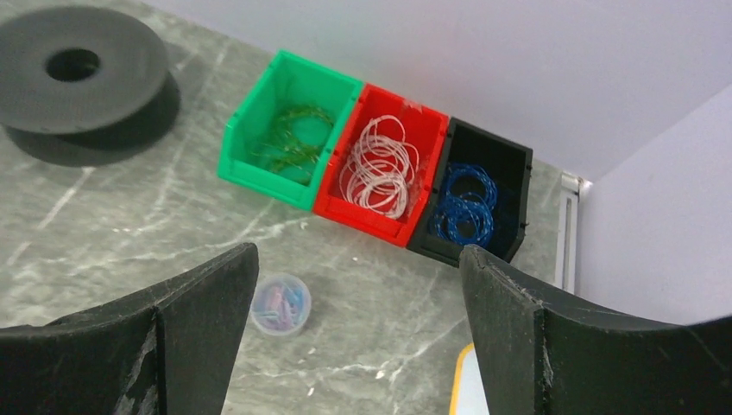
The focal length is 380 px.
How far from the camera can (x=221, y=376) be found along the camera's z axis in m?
0.11

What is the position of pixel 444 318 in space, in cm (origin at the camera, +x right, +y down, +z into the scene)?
(8.6, 13.6, 45.1)

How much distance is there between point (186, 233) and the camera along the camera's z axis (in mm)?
434

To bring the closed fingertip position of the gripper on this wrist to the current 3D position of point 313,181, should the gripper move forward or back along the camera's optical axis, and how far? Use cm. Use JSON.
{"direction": "forward", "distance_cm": 28.4}

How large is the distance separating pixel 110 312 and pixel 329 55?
549 millimetres

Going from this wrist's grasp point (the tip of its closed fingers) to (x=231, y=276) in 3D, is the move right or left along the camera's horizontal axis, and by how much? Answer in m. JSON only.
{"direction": "left", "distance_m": 0.040}

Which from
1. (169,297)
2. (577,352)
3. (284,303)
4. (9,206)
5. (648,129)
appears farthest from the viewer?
(648,129)

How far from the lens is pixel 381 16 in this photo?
49.7 centimetres

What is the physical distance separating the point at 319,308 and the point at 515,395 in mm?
353

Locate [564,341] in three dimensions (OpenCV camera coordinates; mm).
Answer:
(35, 25, 68)

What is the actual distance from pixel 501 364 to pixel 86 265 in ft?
1.48

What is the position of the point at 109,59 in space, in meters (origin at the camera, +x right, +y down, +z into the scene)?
(-0.315, -0.175, 0.443)

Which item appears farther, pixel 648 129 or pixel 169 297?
pixel 648 129

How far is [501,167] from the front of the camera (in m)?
0.53

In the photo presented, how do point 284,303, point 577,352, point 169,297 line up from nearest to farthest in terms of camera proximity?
point 577,352 < point 169,297 < point 284,303

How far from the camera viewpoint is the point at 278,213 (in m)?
0.47

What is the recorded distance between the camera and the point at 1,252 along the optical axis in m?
0.39

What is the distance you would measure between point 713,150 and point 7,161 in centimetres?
80.3

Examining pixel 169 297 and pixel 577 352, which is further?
pixel 169 297

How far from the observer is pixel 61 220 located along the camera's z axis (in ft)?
1.35

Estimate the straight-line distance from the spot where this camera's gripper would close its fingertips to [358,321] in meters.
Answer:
0.30

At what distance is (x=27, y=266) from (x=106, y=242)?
7.2 cm

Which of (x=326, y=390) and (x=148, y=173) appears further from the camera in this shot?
(x=148, y=173)

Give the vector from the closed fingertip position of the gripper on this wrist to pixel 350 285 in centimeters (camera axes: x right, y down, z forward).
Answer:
(-2.0, 7.6, 29.6)

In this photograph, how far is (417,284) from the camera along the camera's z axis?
1.520 ft

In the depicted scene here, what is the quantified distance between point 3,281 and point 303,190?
0.31 metres

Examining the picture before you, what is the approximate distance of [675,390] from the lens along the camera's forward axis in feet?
0.16
